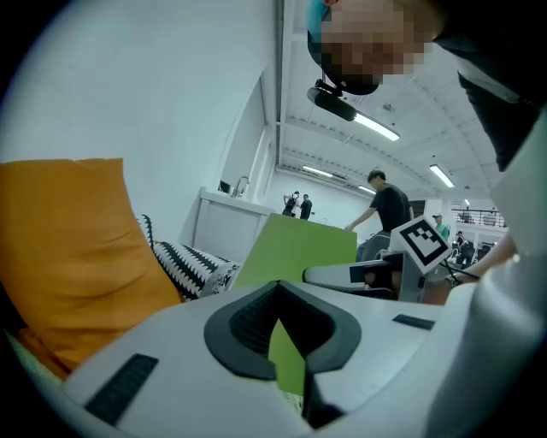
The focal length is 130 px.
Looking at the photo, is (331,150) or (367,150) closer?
(367,150)

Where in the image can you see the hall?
(381, 201)

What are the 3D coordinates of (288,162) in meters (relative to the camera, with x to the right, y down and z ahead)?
(0.383, -2.049, 4.516)

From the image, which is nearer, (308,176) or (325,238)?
(325,238)

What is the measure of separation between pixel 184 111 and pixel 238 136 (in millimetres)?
1148

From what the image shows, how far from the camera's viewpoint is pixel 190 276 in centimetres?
33.3

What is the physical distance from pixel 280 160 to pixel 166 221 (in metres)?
4.535

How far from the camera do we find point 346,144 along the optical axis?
2579mm

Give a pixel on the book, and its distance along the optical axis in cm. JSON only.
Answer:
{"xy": [300, 247], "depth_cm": 19.4}

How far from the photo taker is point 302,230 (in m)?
0.211

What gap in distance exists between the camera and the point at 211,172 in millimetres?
815

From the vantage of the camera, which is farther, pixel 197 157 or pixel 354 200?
pixel 354 200

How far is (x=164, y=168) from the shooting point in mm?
422

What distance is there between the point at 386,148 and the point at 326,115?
1.681 m

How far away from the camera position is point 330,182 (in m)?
4.694

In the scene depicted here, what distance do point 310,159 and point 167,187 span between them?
4498 mm

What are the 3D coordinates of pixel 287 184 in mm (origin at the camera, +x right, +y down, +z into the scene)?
(375, -1309, 4947)

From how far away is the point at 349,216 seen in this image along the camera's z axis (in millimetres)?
4874

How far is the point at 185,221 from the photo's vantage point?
66.0 cm
